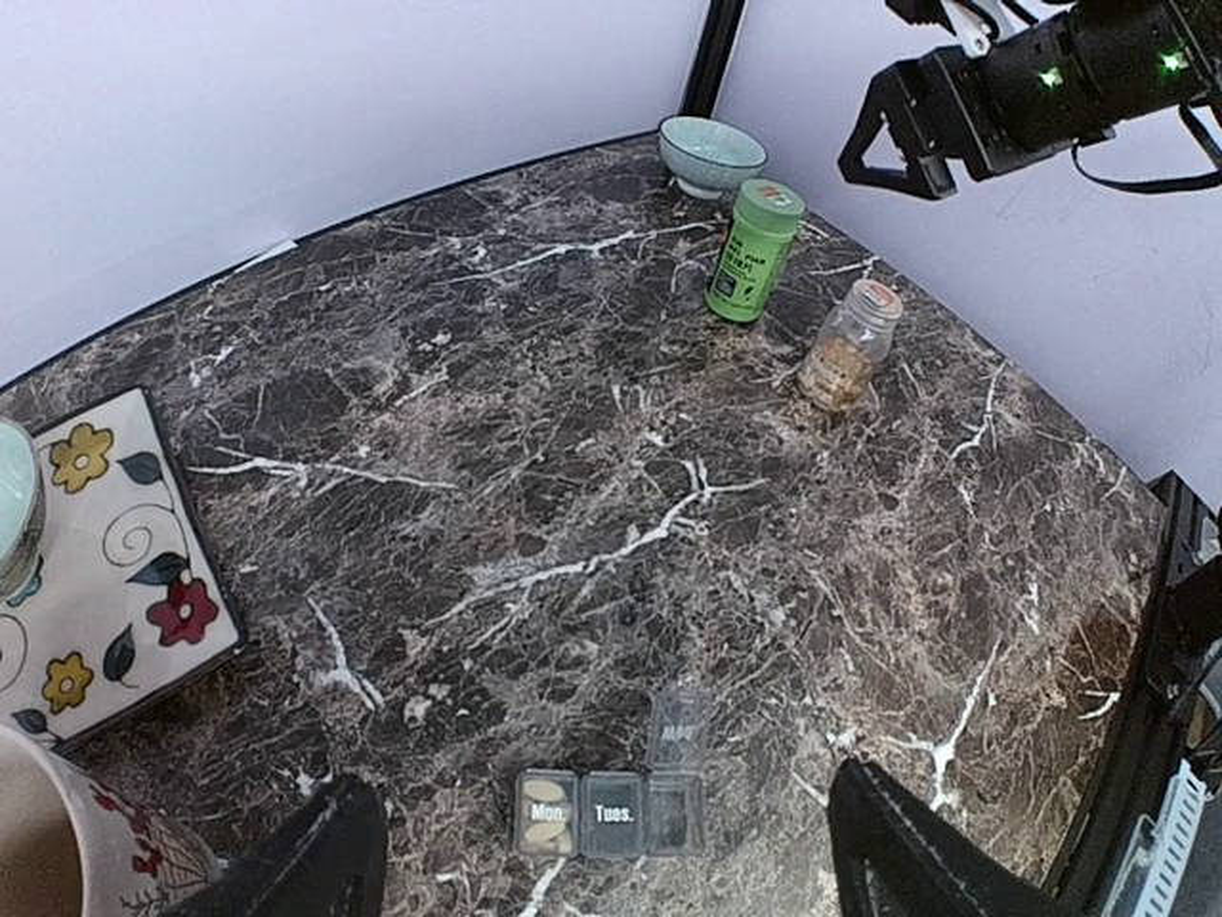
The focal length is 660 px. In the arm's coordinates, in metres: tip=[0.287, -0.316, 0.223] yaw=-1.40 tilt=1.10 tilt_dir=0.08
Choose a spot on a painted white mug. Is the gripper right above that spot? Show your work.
Painted white mug: pixel (83, 851)
Spot straight below the gripper: (524, 872)
Gap right in the image ≈ -0.132 m
Gap up in the image ≈ -0.024 m (measured parallel to the ground, though from here the point appears above the landing spot)
Image right, in the arm's axes = (cos(yaw), sin(yaw)) = (cos(-1.40), sin(-1.40)) = (0.170, -0.985)
Image up, in the arm's axes = (-sin(yaw), cos(yaw)) = (0.985, 0.170)
Move = gap right × image right + gap up × image up = -0.132 × (0.170, -0.985) + (-0.024) × (0.985, 0.170) = (-0.046, 0.126) m
Goal = tip + move = (0.287, -0.316) + (-0.046, 0.126) = (0.241, -0.190) m
Length of the move = √((-0.046)² + 0.126²) = 0.134 m
Lined up (within 0.02 m)? 0.134 ≥ 0.02, so no
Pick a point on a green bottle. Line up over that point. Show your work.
Green bottle: pixel (770, 211)
Spot straight below the gripper: (524, 872)
Gap right in the image ≈ 0.140 m
Gap up in the image ≈ 0.389 m
Image right, in the arm's axes = (cos(yaw), sin(yaw)) = (cos(-1.40), sin(-1.40)) = (0.170, -0.985)
Image up, in the arm's axes = (-sin(yaw), cos(yaw)) = (0.985, 0.170)
Move = gap right × image right + gap up × image up = 0.140 × (0.170, -0.985) + 0.389 × (0.985, 0.170) = (0.407, -0.072) m
Goal = tip + move = (0.287, -0.316) + (0.407, -0.072) = (0.694, -0.388) m
Length of the move = √(0.407² + (-0.072)²) = 0.413 m
Lined up before moving (within 0.02 m)? 0.413 ≥ 0.02, so no
